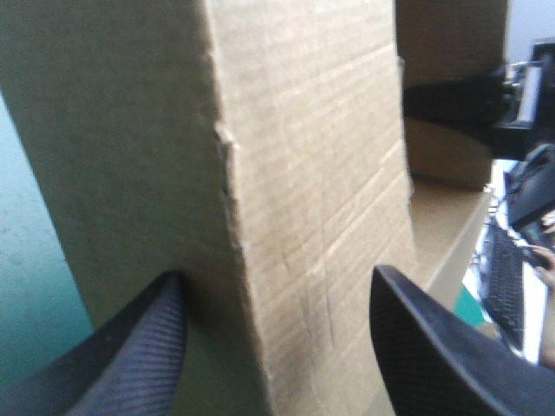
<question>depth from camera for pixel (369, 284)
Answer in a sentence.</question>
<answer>The camera is separated from pixel (369, 284) by 0.161 meters.</answer>
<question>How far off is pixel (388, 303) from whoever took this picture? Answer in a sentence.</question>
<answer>The estimated depth of pixel (388, 303) from the camera is 0.103 meters.</answer>
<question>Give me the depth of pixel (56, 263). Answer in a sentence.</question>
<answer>The camera's distance to pixel (56, 263) comes out to 0.358 meters.</answer>
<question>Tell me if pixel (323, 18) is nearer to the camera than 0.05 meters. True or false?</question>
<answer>False.</answer>
